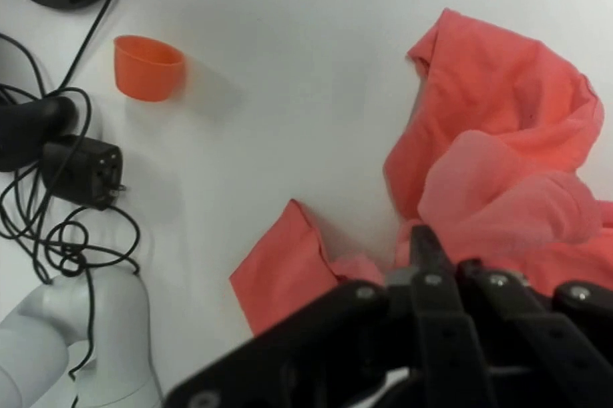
1. From this photo, how wide is the orange cup at [148, 71]? (in millimeters) Number only.
62
2. Find the distance between the orange cup at [148, 71] and the camera. (in millimeters) Number only.
417
